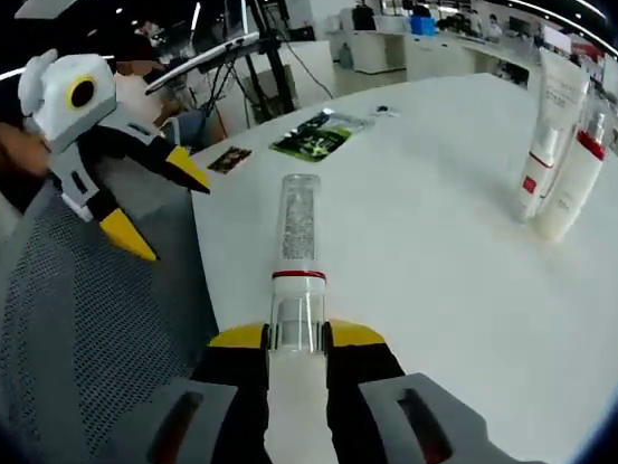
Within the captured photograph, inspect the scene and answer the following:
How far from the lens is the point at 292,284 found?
115 mm

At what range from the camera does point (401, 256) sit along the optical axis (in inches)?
7.79

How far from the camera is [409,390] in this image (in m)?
0.053

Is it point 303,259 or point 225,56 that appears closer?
point 303,259

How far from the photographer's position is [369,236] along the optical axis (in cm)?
21.9

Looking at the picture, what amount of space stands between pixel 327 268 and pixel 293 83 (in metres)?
1.903

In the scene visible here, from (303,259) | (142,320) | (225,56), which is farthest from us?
(225,56)

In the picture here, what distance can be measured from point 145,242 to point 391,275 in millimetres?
193

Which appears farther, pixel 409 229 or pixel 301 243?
pixel 409 229

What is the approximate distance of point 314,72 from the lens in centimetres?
162.8

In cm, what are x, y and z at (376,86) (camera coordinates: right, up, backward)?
(88.5, 184.0, -252.8)

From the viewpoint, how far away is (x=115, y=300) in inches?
5.73

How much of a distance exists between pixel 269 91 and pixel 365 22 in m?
2.127

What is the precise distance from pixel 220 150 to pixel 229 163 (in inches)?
2.65

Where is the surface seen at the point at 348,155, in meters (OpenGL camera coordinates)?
(0.054, 0.104, -0.310)

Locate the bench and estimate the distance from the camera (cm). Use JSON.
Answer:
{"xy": [440, 247], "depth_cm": 19.5}

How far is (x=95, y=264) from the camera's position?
0.144m

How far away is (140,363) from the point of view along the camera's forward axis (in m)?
0.127
